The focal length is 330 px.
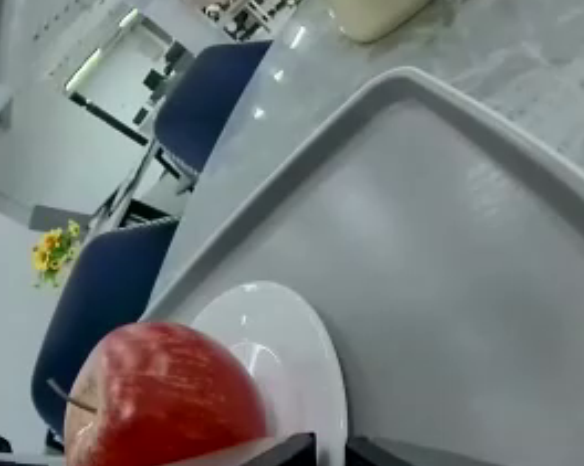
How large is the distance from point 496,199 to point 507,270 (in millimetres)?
31

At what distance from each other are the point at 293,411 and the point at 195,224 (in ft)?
0.982

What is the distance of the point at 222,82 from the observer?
0.645m

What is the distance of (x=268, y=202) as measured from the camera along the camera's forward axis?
223mm

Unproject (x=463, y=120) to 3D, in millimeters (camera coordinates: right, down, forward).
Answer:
(73, -51, 132)

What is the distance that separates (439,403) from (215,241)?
0.182 meters

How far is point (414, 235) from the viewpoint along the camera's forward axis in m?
0.139

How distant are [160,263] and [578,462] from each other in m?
0.530

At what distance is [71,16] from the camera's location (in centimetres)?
409.3

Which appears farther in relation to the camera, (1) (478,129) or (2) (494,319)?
(1) (478,129)

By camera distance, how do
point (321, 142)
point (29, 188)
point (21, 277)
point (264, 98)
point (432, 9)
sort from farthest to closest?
1. point (29, 188)
2. point (21, 277)
3. point (264, 98)
4. point (432, 9)
5. point (321, 142)

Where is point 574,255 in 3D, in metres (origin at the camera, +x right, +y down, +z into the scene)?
(0.089, 0.005, 0.085)

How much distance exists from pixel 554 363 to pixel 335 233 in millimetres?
119

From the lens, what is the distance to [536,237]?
0.323 feet

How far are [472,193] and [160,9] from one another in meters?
3.112

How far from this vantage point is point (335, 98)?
0.291 metres

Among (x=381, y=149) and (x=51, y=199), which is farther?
(x=51, y=199)

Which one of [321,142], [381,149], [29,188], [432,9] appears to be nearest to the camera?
[381,149]

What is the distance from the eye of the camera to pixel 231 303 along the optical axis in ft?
0.582

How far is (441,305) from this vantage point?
0.115 meters

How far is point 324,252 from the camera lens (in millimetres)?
175

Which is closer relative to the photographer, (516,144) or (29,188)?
(516,144)

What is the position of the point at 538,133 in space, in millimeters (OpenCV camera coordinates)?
(111, -49, 129)
